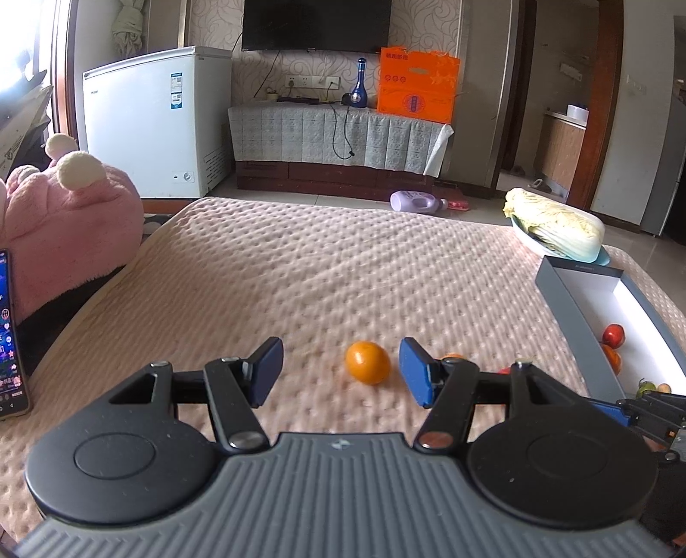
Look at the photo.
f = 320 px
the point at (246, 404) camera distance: 2.9in.
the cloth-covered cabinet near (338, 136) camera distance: 63.3in.
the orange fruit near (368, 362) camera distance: 9.4in.
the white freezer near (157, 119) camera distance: 53.2in.
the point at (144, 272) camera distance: 13.3in.
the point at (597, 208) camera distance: 83.1in.
